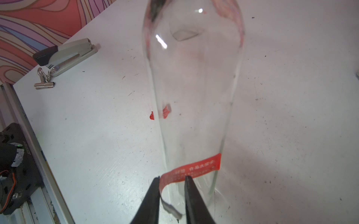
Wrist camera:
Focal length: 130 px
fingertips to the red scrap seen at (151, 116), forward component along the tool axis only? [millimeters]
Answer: 166 millimeters
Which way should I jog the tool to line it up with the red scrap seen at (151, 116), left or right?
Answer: left
